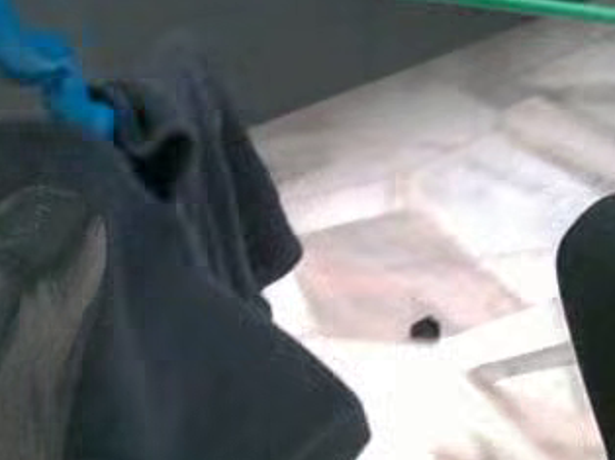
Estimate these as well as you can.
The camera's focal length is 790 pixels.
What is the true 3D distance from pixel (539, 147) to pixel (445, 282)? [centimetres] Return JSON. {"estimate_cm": 34.4}
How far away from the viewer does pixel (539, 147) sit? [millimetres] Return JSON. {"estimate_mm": 1275}
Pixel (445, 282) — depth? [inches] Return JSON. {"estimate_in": 42.1}
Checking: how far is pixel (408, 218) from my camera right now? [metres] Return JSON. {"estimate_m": 1.154}
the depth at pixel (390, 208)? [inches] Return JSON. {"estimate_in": 46.1}
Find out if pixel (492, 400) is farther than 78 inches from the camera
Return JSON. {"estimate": false}
